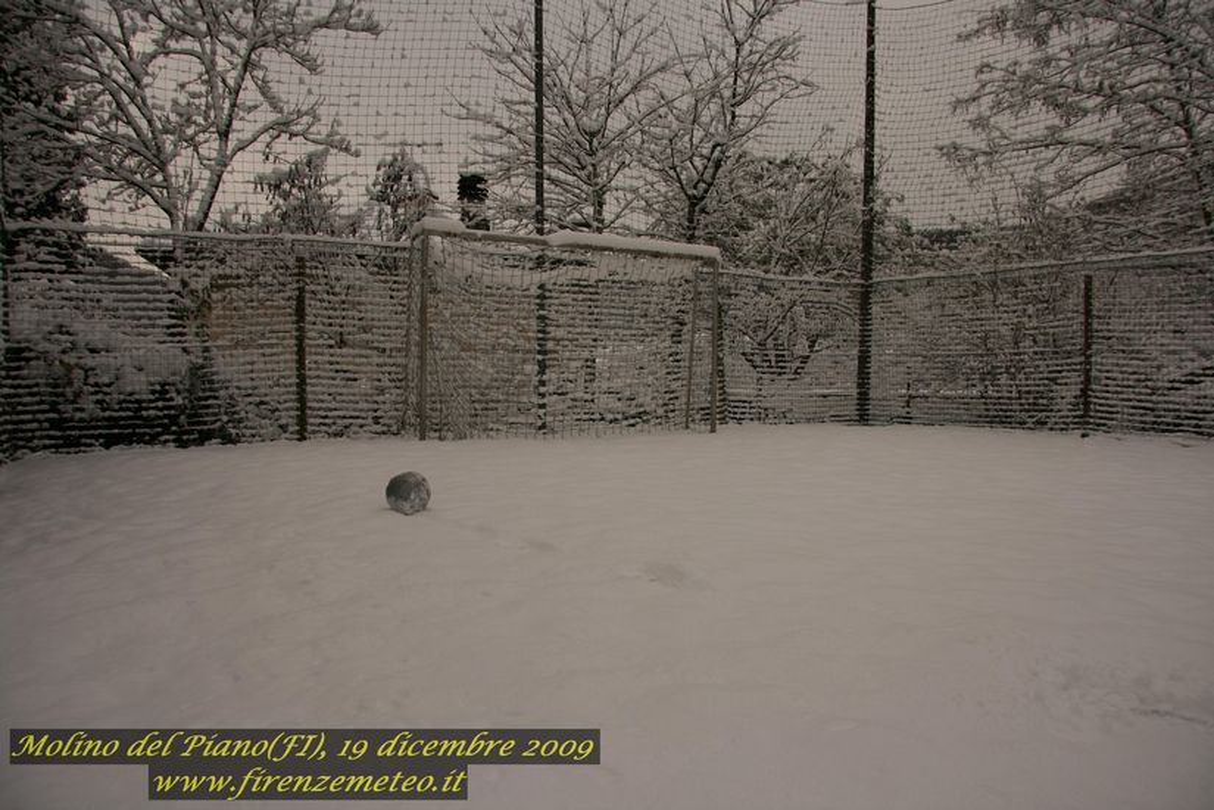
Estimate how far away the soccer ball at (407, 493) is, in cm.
330.7
